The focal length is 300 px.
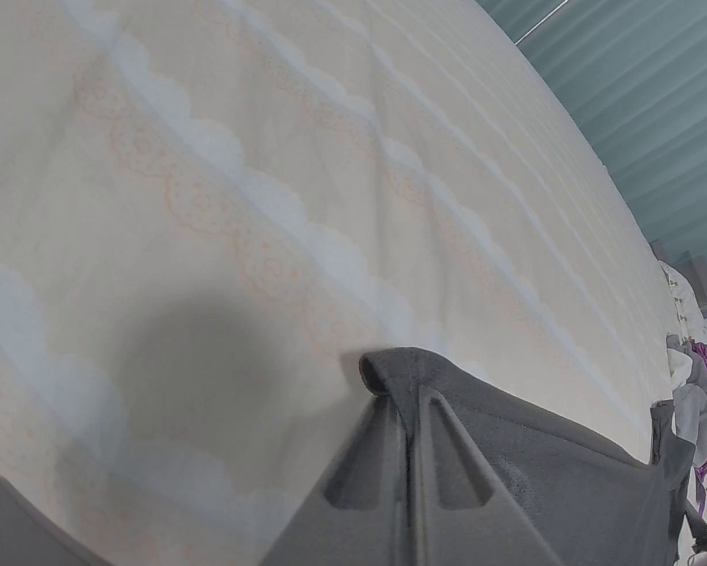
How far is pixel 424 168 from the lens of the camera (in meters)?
0.150

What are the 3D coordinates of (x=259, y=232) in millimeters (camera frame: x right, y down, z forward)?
(-30, -15, 93)

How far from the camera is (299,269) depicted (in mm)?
97

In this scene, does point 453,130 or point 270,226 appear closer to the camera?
point 270,226

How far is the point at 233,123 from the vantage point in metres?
0.100

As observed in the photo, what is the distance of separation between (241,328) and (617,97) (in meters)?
1.478

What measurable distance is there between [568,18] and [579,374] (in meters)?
1.340

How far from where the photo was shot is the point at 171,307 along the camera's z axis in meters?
0.075

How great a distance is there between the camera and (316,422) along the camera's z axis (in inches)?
3.33

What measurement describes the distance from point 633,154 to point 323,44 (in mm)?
1484

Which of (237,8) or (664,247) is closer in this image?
(237,8)

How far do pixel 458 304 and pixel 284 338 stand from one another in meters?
0.079

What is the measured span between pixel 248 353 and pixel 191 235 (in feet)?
0.121

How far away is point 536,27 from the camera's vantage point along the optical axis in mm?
761

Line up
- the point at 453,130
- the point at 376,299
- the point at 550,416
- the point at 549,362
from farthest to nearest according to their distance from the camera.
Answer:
the point at 453,130
the point at 549,362
the point at 550,416
the point at 376,299

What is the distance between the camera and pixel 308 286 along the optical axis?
9.7 centimetres

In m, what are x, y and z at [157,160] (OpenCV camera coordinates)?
(-0.063, -0.035, 0.082)

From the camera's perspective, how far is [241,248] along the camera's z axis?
0.089 meters

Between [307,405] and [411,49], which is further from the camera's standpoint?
[411,49]

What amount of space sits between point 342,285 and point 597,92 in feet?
4.652

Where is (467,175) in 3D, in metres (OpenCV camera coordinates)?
(0.072, -0.068, 0.173)

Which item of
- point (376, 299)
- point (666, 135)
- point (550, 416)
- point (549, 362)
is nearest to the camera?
point (376, 299)

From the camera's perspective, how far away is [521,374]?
0.138 m
